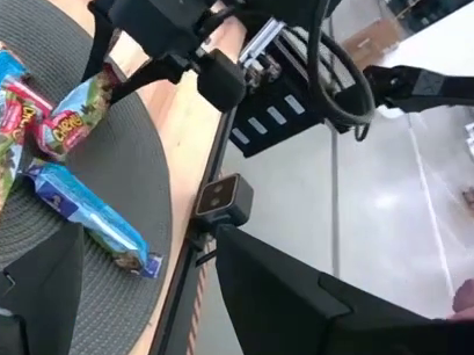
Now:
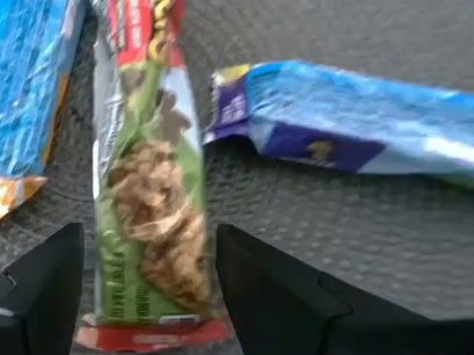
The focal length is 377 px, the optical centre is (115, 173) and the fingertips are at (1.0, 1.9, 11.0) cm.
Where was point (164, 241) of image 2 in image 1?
out of view
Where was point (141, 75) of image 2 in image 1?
[5, 139]
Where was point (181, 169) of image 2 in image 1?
[3, 180]
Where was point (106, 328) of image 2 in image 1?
out of view
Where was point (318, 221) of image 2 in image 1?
[42, 228]
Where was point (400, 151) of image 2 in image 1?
[82, 212]
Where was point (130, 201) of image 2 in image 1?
out of view
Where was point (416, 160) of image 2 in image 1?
[85, 218]
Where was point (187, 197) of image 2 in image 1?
[1, 191]
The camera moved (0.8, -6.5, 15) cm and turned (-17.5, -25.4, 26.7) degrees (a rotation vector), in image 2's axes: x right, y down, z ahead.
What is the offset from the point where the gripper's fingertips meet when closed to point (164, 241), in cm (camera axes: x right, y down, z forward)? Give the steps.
Same point in image 1: out of view, so can't triangulate
Depth ≈ 10.3 cm
Right of the camera = (x - centre x) × depth / focal length = (164 - 115) × 10.3 / 377 = 1.3 cm
Down from the camera = (y - centre y) × depth / focal length = (241 - 173) × 10.3 / 377 = 1.9 cm
From the fingertips = (right, down, depth) - fingertips = (1.3, 1.9, 10.3) - (1.0, 1.9, 11.0) = (0.3, 0.0, -0.7) cm
Between the fingers? yes
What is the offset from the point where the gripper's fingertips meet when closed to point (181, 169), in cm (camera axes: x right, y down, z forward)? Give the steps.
Same point in image 1: (3, 180)
Lens distortion: small
Without the rotation = (3, 180) rotated by (17.5, 25.4, -26.7) degrees = (156, 77)
Shift in y = 77 - 169 = -92 px
Pixels from centre = 77 - 173 = -96 px
Depth = (focal length × move down - pixels from centre × move ahead) / shift = (377 × (-6.5) - (-96) × 15) / (-92) = (-2450.5 - (-1440)) / (-92) = -1010.5 / (-92) = 11.0 cm
Right of the camera = (x - centre x) × depth / focal length = (181 - 115) × 11.0 / 377 = 1.9 cm
Down from the camera = (y - centre y) × depth / focal length = (169 - 173) × 11.0 / 377 = -0.1 cm
From the fingertips = (right, down, depth) - fingertips = (1.9, -0.1, 11.0) - (1.0, 1.9, 11.0) = (0.9, -2.0, 0.0) cm
Between the fingers? no
